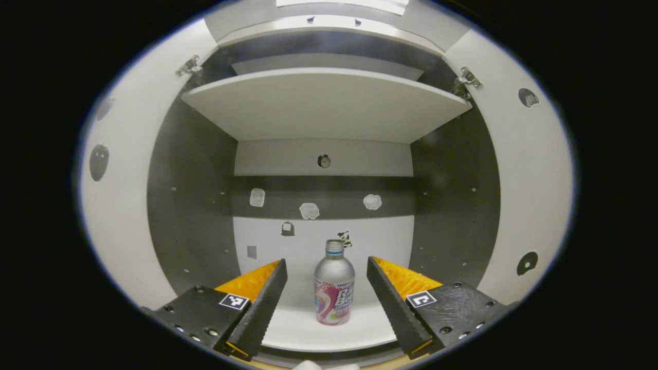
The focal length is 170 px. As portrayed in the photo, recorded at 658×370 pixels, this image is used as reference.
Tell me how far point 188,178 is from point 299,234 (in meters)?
0.276

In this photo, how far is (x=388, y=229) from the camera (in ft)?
1.276

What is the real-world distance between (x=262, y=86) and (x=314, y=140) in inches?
9.17

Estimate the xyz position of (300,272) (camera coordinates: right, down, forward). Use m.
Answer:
(-0.071, 0.246, 0.361)

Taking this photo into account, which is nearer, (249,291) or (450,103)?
(249,291)

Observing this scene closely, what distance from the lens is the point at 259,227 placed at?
36.3cm

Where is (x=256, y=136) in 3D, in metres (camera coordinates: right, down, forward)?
(-0.178, -0.140, 0.361)

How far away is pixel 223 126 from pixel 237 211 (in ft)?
0.757

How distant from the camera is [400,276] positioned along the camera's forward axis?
98 mm

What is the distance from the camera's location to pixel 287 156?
38.7 centimetres

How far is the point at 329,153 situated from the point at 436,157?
0.255 meters

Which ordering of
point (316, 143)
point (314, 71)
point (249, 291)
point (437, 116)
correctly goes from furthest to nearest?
1. point (316, 143)
2. point (437, 116)
3. point (314, 71)
4. point (249, 291)

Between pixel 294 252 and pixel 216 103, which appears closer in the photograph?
pixel 216 103

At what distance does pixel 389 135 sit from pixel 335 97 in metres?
0.209

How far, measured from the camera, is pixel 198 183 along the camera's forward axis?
223 mm

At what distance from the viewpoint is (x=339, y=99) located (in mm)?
224

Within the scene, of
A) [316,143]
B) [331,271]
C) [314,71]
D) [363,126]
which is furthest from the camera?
[316,143]

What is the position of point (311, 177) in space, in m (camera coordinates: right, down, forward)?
(-0.039, -0.026, 0.385)

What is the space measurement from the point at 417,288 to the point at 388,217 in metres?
0.330

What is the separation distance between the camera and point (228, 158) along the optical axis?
1.107ft

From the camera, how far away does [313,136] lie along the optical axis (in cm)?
38.2

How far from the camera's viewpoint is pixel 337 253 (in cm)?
20.7
